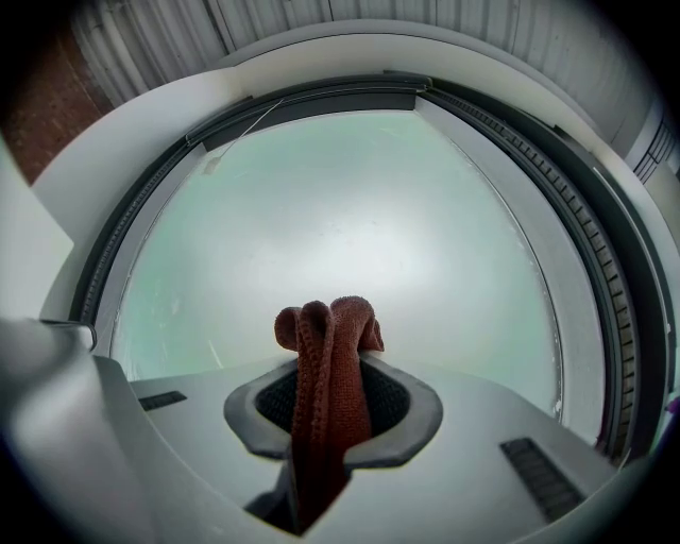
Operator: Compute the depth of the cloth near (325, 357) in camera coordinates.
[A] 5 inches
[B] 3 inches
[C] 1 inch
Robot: B
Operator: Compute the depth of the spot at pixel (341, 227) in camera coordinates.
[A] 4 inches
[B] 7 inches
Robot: B
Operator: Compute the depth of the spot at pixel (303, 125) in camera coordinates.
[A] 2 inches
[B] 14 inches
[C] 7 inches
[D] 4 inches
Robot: B
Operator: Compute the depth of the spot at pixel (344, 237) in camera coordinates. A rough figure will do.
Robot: 7 inches.
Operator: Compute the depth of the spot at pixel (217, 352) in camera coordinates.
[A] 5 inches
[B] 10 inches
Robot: A
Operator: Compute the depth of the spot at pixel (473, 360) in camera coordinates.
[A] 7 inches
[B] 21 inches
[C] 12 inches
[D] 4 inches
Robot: D
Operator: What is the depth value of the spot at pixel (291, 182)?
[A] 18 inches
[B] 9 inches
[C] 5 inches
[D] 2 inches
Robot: B
